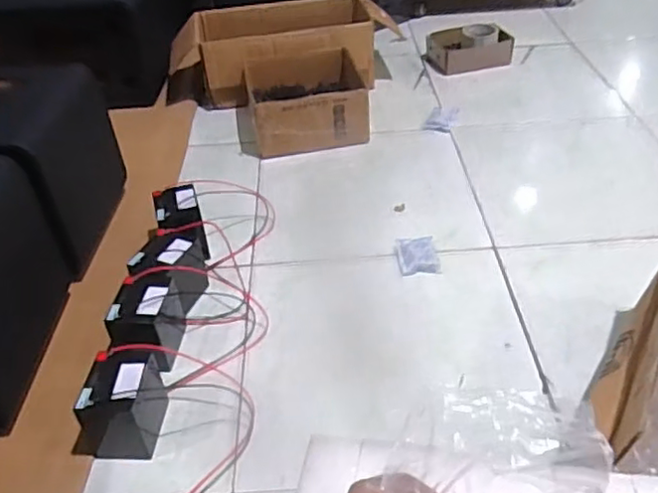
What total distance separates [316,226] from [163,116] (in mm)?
540

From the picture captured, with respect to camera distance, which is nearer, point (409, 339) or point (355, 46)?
point (409, 339)

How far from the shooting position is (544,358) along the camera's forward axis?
33.44 inches

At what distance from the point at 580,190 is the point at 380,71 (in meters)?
0.613

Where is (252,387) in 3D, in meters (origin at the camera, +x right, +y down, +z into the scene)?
(-0.101, 0.188, 0.840)

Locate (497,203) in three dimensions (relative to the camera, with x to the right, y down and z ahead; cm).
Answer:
(29.9, -7.7, 111.7)

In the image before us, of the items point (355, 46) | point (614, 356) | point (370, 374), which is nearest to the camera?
point (614, 356)

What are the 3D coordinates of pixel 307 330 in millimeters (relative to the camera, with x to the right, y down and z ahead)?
(-31, 121, 911)

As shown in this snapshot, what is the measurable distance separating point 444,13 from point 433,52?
312 millimetres

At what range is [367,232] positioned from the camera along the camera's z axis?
1.081m

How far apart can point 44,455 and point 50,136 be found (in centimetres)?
43.1

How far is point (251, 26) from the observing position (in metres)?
1.477

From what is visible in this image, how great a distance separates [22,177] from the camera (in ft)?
2.758

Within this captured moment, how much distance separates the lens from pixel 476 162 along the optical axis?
3.974ft

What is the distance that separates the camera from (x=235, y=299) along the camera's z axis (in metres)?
0.977

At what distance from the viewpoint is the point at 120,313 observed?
83.0 centimetres

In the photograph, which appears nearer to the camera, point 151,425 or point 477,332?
point 151,425

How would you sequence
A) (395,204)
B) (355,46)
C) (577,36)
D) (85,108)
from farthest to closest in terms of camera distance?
(577,36) > (355,46) > (395,204) > (85,108)

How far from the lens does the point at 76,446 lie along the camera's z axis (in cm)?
77.6

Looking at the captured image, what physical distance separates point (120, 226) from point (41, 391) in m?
0.340

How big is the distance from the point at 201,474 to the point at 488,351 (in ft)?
1.334

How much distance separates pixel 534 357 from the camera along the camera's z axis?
0.851 meters

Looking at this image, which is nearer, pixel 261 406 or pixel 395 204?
pixel 261 406
